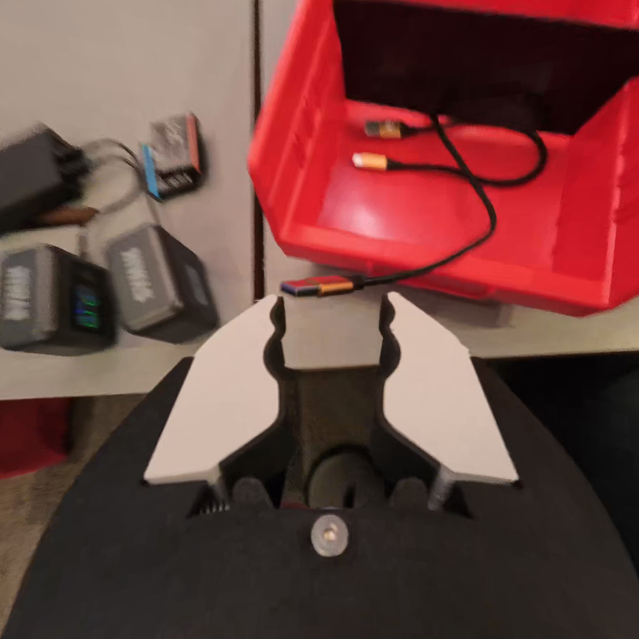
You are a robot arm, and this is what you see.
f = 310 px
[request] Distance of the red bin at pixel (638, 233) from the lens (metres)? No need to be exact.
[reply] Somewhere near 0.16 metres.
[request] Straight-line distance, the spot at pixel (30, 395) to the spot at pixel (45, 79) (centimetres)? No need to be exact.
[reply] It's about 33 centimetres.
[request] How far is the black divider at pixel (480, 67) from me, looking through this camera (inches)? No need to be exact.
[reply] 8 inches from the camera.
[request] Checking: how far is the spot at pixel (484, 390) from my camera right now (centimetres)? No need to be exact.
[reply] The depth is 8 centimetres.
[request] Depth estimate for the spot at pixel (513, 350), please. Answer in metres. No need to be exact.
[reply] The camera is 0.22 metres from the spot at pixel (513, 350).
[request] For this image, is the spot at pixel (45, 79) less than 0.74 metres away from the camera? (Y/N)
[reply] Y
